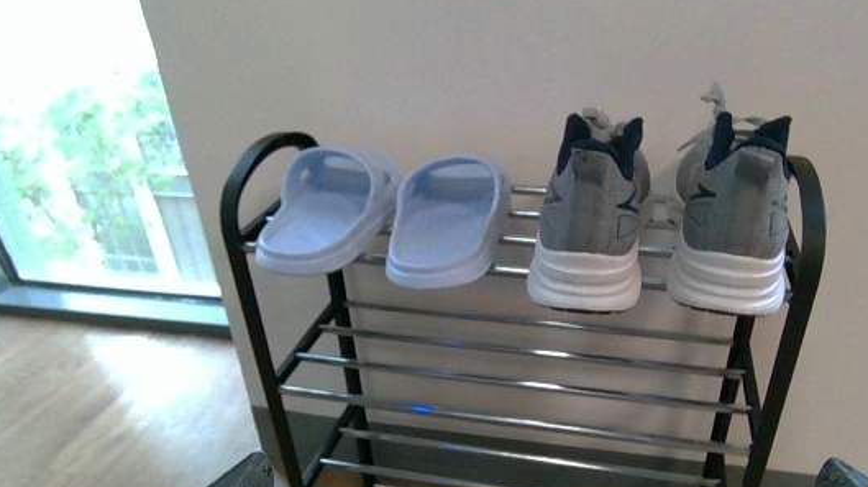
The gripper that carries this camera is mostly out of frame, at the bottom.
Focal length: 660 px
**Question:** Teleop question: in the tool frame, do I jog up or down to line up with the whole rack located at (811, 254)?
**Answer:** down

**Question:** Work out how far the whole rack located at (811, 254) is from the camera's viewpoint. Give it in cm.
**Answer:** ~42.8 cm

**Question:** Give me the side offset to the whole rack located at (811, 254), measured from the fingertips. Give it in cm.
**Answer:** right: 20.2 cm

